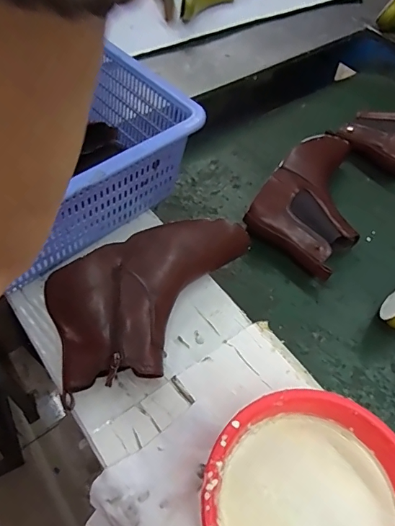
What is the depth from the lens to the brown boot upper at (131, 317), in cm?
51.1
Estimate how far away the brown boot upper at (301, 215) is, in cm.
66.6
